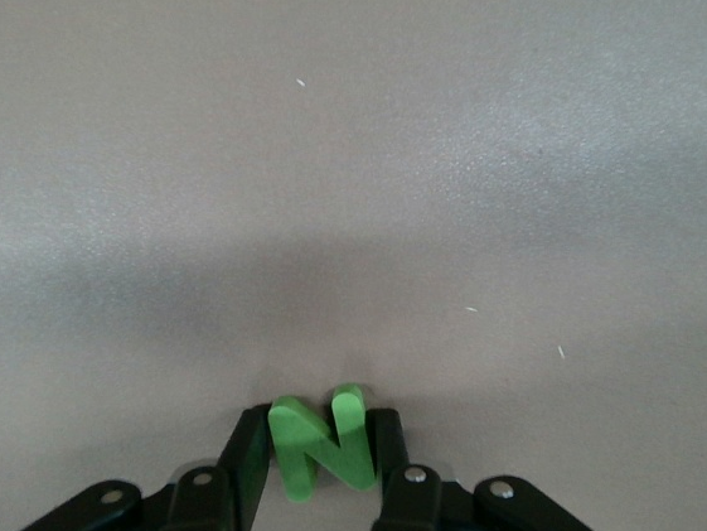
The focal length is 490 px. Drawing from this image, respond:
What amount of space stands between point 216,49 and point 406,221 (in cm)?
7.9

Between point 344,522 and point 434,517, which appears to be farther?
point 344,522

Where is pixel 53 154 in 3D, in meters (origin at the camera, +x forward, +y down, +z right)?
(0.154, -0.036, -0.096)

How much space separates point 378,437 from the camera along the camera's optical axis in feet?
0.453

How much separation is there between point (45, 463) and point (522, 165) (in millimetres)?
184

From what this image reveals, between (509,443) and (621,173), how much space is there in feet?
0.298

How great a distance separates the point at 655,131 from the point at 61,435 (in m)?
0.213

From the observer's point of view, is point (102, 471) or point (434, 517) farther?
point (102, 471)

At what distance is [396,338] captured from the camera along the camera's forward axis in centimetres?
15.4

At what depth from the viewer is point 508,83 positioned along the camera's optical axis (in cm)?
14.6

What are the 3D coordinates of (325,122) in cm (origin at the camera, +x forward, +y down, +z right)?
(14.9, -4.4, -0.8)

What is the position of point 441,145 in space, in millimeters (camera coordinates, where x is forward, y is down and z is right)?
(149, -37, 27)

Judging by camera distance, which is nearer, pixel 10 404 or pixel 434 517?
pixel 434 517

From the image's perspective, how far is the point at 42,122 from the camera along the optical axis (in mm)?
153

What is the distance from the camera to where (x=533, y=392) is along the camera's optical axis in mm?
154

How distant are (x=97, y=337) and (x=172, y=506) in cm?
7.4

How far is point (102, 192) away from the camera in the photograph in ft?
0.507

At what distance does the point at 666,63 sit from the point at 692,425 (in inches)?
4.39

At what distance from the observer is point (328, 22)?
0.147m

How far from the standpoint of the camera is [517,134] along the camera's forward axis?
0.147 meters

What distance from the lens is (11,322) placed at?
0.160 metres
